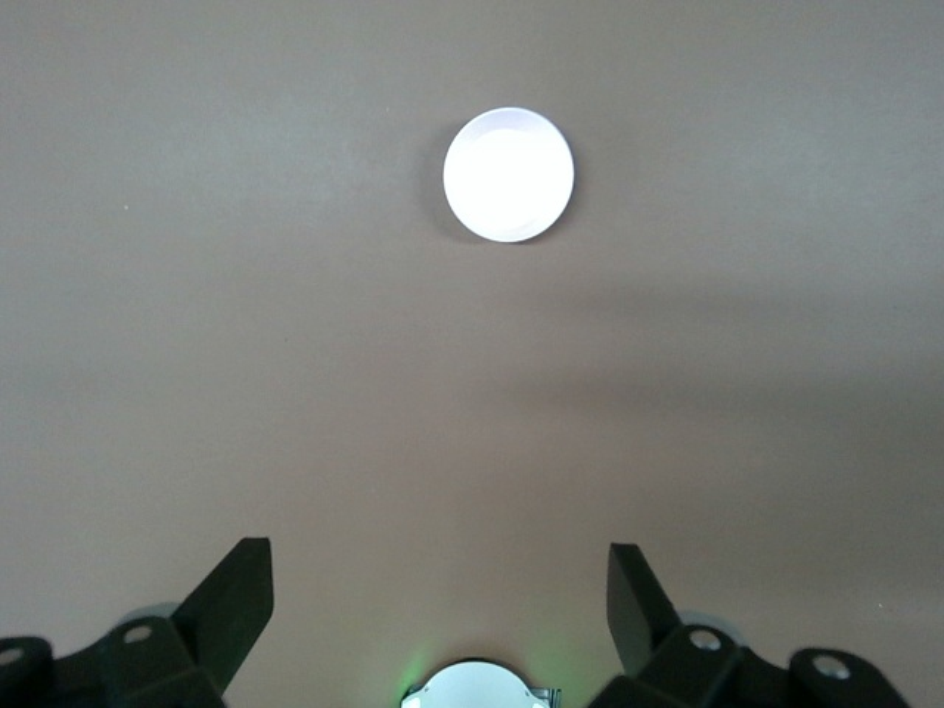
1. The white bowl at (509, 162): how wide, in mm? Return JSON.
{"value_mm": 124}
2. What's the depth of the white bowl at (509, 162) in this frame, in mm? Return JSON.
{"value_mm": 561}
